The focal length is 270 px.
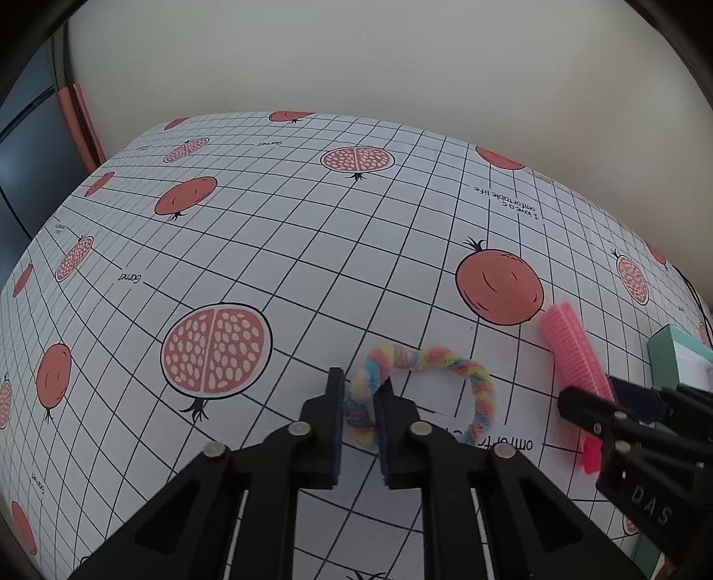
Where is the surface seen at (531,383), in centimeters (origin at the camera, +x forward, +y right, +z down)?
(12.7, 10.0, 4.4)

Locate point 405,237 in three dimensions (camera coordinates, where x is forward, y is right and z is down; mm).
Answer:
(182, 34, -48)

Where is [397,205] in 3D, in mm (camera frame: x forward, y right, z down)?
(201, 33, -78)

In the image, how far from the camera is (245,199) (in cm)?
20.7

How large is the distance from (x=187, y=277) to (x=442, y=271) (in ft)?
0.56

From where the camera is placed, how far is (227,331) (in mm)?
143

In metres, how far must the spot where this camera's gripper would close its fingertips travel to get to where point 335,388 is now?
0.03

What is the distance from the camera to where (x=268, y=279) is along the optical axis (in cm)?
16.2

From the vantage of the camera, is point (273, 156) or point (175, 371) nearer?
point (175, 371)

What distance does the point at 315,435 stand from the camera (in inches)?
3.02

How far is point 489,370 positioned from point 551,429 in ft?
0.18

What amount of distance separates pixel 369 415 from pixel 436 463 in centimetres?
5.3

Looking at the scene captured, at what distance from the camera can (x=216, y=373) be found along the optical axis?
0.13 m

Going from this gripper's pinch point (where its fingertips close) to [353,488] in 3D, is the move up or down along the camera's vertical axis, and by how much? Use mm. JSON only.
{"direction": "down", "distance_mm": 46}

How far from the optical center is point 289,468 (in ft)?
0.20

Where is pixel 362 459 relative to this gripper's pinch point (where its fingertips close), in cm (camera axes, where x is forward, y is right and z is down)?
(-2.0, 0.3, 3.4)

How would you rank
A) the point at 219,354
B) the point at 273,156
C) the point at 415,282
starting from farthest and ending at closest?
the point at 273,156 > the point at 415,282 > the point at 219,354

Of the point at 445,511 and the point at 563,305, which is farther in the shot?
the point at 563,305

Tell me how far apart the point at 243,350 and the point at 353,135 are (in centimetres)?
26.7

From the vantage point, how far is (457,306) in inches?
6.06

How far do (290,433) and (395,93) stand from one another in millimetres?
416

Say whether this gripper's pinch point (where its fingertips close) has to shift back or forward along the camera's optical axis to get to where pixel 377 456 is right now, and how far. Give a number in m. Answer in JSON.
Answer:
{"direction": "back", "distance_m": 0.019}

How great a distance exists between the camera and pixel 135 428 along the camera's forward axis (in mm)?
107

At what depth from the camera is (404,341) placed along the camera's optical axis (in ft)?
0.47

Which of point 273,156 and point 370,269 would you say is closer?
point 370,269

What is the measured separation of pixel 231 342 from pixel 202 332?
22 millimetres

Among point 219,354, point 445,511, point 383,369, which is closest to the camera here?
point 445,511
